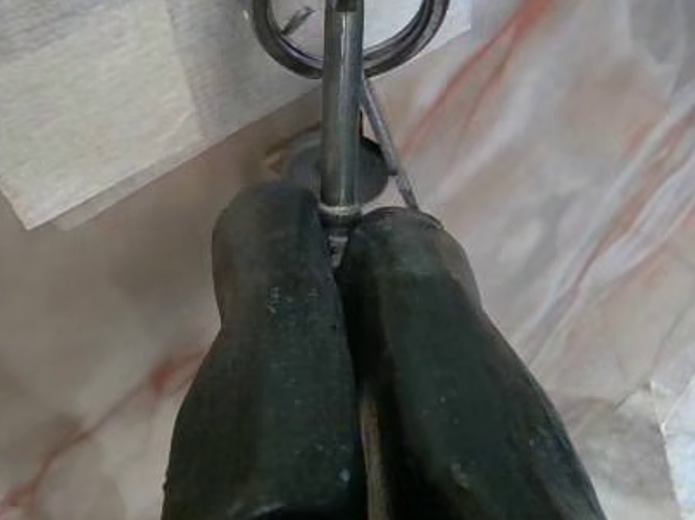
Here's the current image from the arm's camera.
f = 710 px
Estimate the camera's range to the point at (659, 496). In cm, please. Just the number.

94.4

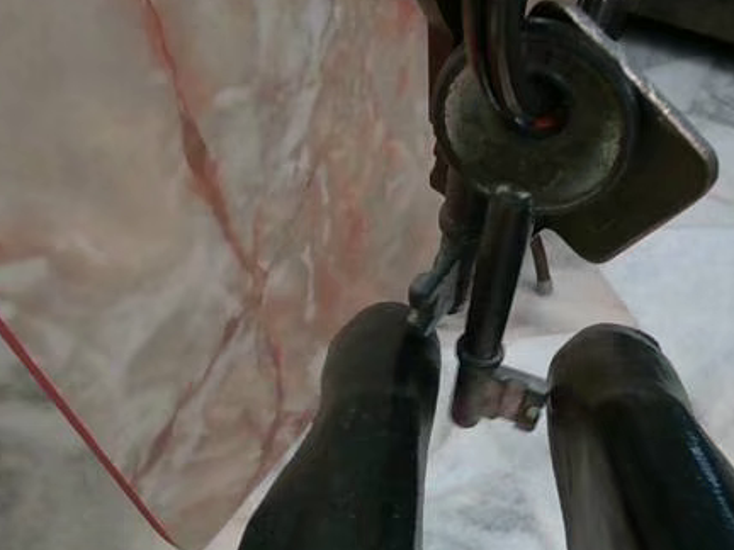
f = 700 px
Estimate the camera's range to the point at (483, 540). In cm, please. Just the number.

82.2

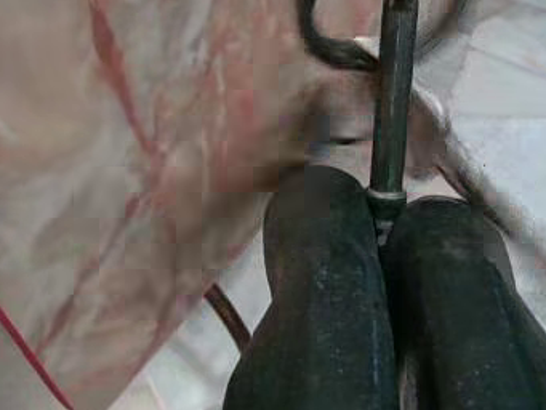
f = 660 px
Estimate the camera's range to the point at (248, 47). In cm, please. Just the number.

57.2

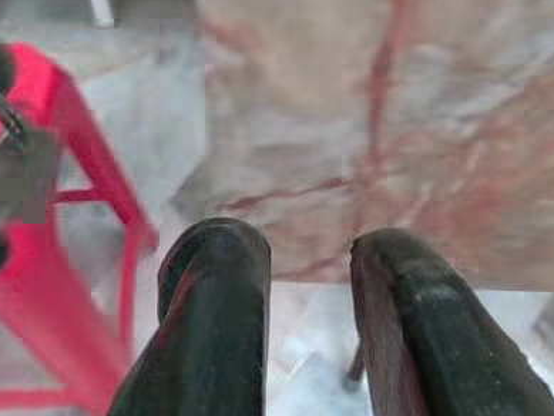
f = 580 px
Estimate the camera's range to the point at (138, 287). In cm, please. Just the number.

91.9

